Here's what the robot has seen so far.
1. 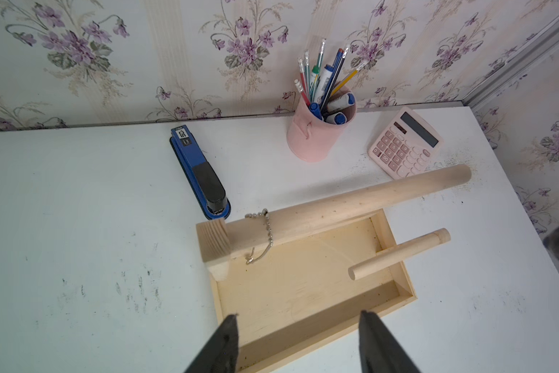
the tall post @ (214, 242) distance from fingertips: 0.068 meters
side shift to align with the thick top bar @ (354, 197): right: 0.039 meters
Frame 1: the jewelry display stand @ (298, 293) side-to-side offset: left: 0.006 meters
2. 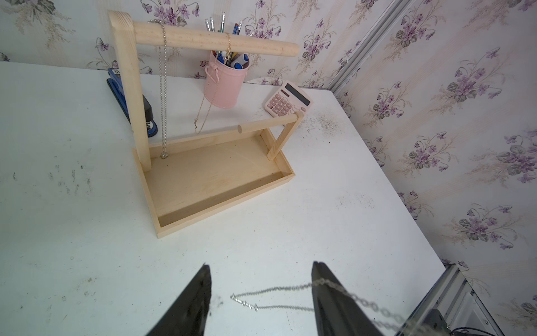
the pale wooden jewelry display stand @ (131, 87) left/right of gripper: left
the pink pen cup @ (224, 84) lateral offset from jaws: left: 0.098 meters
